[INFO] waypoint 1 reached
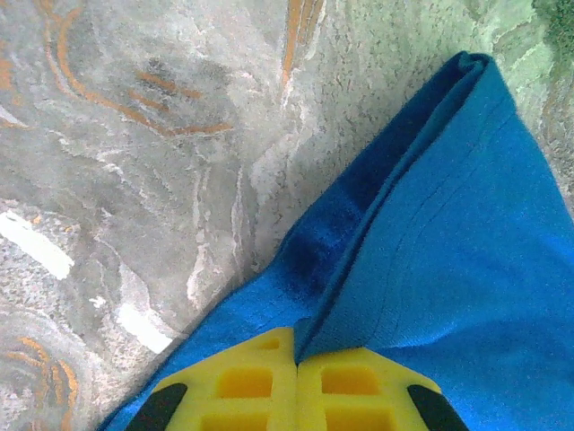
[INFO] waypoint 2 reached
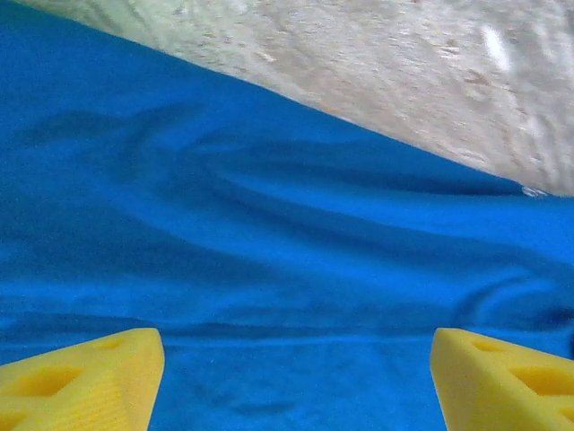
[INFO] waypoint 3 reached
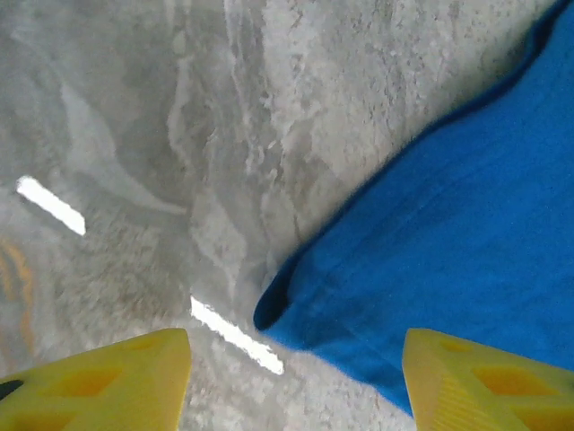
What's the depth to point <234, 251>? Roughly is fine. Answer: 99 millimetres
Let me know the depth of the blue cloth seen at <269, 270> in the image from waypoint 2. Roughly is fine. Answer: 182 millimetres
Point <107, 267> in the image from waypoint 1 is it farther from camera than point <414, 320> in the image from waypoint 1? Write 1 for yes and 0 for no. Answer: 0
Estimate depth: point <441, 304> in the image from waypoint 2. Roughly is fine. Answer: 219 millimetres
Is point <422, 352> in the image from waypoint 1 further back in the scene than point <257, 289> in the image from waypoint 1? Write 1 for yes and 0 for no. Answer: 1
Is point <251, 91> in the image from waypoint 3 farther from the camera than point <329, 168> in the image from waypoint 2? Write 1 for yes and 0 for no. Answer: 0
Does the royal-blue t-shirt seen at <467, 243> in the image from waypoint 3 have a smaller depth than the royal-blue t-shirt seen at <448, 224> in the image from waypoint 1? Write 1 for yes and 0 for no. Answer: 1
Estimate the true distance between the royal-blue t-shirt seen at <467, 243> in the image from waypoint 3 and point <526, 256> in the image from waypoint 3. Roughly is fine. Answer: 28 millimetres
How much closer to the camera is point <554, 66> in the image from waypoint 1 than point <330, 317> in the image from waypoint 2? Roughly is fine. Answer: 57 millimetres
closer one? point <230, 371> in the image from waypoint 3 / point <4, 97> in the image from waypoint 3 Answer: Point <4, 97> in the image from waypoint 3
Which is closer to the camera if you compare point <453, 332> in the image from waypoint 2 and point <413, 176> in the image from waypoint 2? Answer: Point <453, 332> in the image from waypoint 2
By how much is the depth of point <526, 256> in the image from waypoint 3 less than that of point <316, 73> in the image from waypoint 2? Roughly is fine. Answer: 56 millimetres
